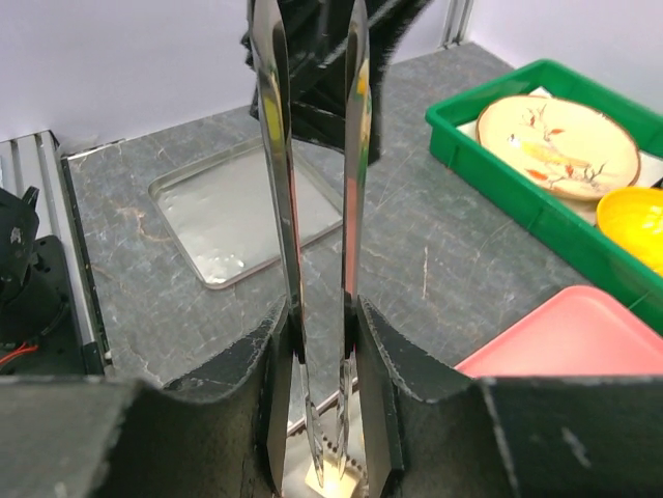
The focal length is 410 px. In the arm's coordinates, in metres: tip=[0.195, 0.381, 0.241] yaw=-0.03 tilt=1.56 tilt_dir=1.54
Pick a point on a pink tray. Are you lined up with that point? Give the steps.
Pink tray: pixel (581, 332)
Going straight down, the gripper lands at: (320, 455)
Gap right in the image: about 0.249 m
Gap up in the image: about 0.105 m
Image right, in the arm's axes = (cos(yaw), sin(yaw)) = (cos(-0.03), sin(-0.03)) = (1.000, -0.030)
Image up, in the arm's axes = (-sin(yaw), cos(yaw)) = (0.030, 1.000)
Move = gap right * image right + gap up * image up = 0.249 * (1.000, -0.030) + 0.105 * (0.030, 1.000) = (0.252, 0.098) m
Goal = tip + move = (0.195, 0.381) + (0.252, 0.098) = (0.447, 0.479) m
Distance to move = sqrt(0.252^2 + 0.098^2) = 0.270 m
Lined up (within 0.02 m)? 0.270 >= 0.02, so no
